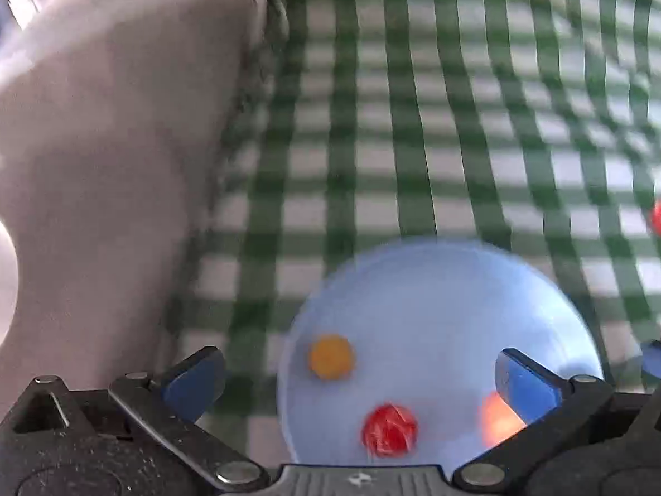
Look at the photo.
Direction check: does moving the yellow fruit at pixel [332, 356] to the light blue plate at pixel [442, 303] mean going left or right in the image?
right
Hey, how would you shift the yellow fruit at pixel [332, 356] so it ends up where the red fruit at pixel [390, 430] is? Use the camera's left/right, up/down and forward/back. Answer in centimetres. Roughly is fine.
right 3 cm, down 3 cm and back 3 cm
Image-space vertical direction of the light blue plate at pixel [442, 303] relative to the red fruit at pixel [390, 430]: up or down?
up
width of the yellow fruit at pixel [332, 356] more than 5.5 cm?
no
